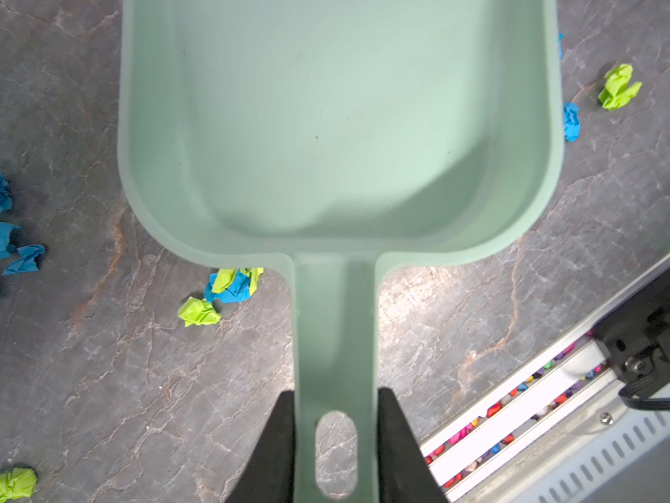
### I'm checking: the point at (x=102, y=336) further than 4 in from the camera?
Yes.

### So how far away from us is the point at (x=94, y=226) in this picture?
~20.6 cm.

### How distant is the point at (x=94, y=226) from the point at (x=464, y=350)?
~29.9 cm.

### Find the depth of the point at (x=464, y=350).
~23.4 cm.

